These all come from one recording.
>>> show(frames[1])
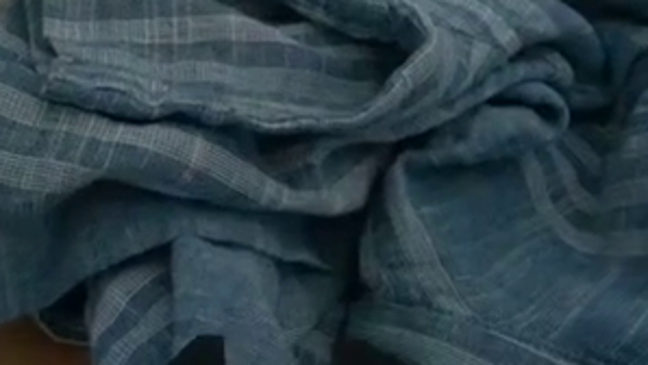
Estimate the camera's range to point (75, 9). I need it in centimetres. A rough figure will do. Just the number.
20
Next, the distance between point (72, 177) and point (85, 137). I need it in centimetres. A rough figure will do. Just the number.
1
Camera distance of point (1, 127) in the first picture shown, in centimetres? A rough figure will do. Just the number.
16
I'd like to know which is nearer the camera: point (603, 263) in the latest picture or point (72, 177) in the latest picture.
point (72, 177) in the latest picture
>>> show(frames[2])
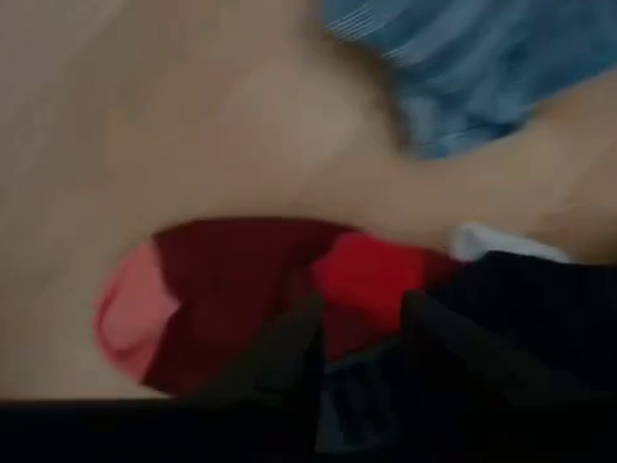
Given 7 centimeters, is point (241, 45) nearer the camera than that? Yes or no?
no
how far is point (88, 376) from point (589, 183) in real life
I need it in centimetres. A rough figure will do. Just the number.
22
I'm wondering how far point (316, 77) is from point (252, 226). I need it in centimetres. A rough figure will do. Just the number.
6
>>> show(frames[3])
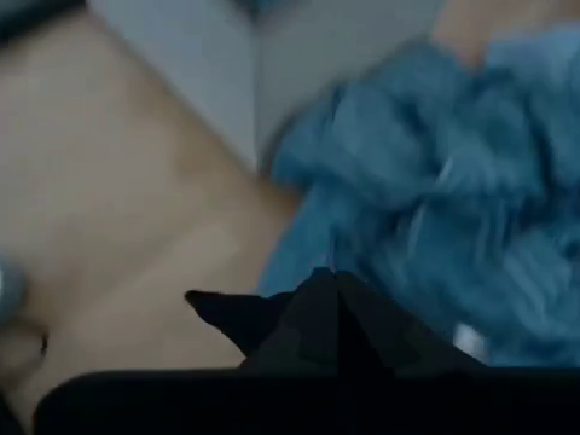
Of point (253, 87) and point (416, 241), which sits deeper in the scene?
point (416, 241)
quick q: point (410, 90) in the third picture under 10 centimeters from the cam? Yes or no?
no
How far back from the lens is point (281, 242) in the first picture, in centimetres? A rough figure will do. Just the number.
20
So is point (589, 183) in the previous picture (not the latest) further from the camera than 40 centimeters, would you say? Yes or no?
no
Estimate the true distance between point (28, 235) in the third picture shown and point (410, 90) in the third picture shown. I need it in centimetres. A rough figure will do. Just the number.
37
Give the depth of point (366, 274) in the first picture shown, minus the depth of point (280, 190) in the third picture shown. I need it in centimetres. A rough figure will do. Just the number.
-17
